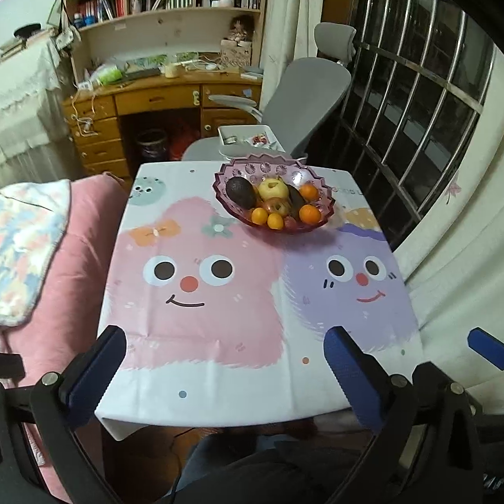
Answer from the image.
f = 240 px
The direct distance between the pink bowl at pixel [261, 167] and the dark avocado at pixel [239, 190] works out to 15.5 cm.
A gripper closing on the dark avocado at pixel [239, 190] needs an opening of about 7.3 cm.
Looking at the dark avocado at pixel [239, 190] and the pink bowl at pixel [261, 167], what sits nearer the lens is the dark avocado.
